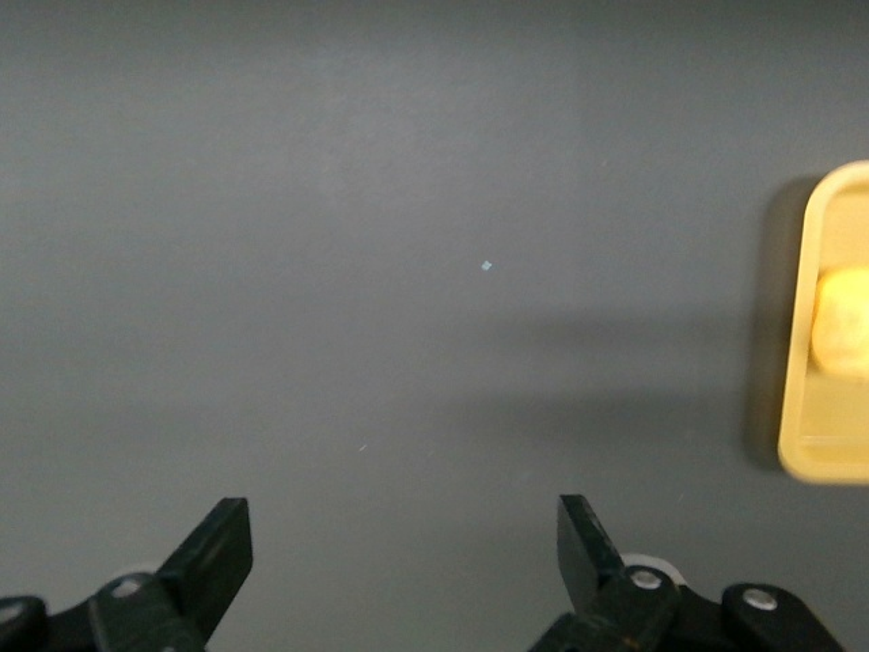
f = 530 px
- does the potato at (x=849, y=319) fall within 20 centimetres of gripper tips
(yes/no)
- no
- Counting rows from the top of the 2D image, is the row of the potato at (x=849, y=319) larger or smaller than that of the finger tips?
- smaller
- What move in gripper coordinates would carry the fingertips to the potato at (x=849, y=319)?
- 32.4 centimetres right, then 5.1 centimetres up, then 24.1 centimetres forward
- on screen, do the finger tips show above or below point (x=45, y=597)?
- above
